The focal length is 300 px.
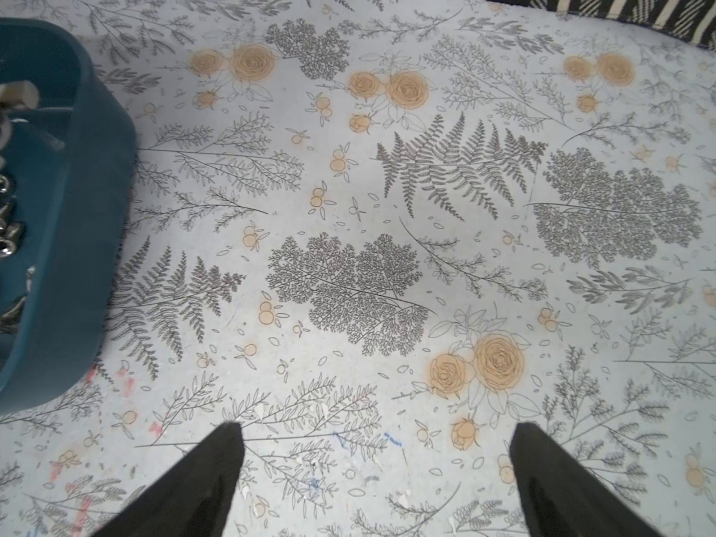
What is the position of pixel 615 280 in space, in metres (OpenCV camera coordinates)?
(0.214, 0.010, 0.236)

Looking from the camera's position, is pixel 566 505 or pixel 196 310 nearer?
pixel 566 505

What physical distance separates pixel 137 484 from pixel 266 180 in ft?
0.718

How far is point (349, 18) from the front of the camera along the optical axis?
30.1cm

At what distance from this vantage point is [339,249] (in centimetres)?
24.4

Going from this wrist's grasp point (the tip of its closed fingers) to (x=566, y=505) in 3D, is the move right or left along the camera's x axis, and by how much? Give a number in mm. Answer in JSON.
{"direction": "right", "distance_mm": 42}

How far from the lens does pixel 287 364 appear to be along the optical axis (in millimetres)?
224

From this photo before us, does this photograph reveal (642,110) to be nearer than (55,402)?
No

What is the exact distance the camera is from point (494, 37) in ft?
0.970

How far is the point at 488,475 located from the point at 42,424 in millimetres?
305

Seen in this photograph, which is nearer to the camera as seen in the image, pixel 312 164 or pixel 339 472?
pixel 339 472

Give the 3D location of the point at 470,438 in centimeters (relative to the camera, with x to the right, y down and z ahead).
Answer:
(8.0, 11.3, 21.0)

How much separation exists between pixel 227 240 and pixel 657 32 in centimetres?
47.1

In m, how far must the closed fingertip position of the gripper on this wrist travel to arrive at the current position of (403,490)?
0.143

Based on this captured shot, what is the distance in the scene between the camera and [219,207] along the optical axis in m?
0.253

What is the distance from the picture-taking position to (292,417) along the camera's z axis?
0.215 meters

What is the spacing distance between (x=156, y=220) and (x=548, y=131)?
1.141ft

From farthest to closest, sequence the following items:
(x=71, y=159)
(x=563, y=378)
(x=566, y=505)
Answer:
(x=563, y=378)
(x=71, y=159)
(x=566, y=505)

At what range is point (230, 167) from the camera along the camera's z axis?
0.262 metres

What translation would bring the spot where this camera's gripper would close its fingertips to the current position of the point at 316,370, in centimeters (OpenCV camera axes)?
(-3.7, 1.9, 12.8)

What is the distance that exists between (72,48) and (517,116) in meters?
0.342

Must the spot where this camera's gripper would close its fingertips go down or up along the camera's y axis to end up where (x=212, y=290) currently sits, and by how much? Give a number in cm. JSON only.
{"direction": "up", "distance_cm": 3.5}

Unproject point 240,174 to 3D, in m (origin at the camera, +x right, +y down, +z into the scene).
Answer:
(-0.098, -0.074, 0.260)

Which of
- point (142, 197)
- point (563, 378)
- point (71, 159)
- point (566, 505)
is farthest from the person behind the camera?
point (142, 197)

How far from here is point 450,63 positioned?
0.945ft

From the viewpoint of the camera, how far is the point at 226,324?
23.1cm

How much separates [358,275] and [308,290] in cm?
4.0
